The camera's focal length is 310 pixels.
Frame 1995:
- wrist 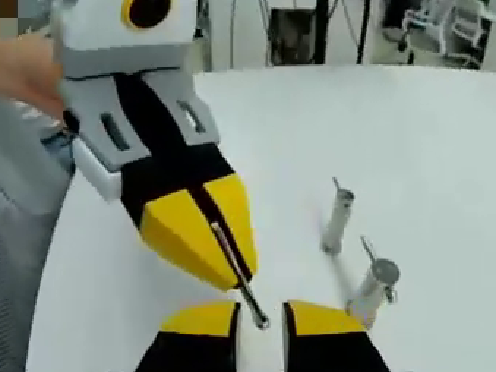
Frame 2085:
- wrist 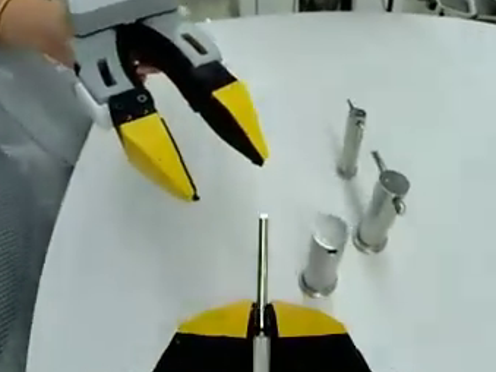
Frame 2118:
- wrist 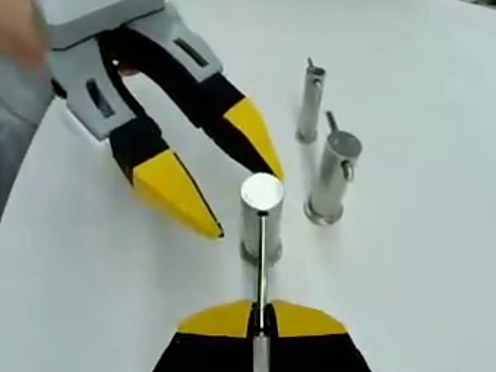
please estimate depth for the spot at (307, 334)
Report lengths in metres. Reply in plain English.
The photo places the spot at (307, 334) at a depth of 0.085 m.
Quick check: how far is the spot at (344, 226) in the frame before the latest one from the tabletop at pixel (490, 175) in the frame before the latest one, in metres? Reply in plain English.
The spot at (344, 226) in the frame before the latest one and the tabletop at pixel (490, 175) in the frame before the latest one sit about 0.212 m from each other.
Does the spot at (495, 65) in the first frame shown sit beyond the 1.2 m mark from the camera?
Yes
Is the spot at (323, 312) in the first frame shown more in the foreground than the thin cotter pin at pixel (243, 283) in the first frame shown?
Yes
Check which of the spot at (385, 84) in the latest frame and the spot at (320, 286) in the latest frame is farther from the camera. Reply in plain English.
For the spot at (385, 84) in the latest frame versus the spot at (320, 286) in the latest frame, the deeper object is the spot at (385, 84) in the latest frame.
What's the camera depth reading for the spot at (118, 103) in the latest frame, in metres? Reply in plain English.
The distance between the lens and the spot at (118, 103) in the latest frame is 0.137 m.
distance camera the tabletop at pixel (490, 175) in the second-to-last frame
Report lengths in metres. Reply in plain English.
The scene depth at the tabletop at pixel (490, 175) in the second-to-last frame is 0.237 m.
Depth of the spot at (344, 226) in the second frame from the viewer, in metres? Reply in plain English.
The camera is separated from the spot at (344, 226) in the second frame by 0.149 m.
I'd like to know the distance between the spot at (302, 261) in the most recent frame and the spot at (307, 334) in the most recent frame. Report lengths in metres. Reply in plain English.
The actual distance between the spot at (302, 261) in the most recent frame and the spot at (307, 334) in the most recent frame is close to 0.102 m.
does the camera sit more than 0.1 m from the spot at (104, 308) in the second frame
Yes
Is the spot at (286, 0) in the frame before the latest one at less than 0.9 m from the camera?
No
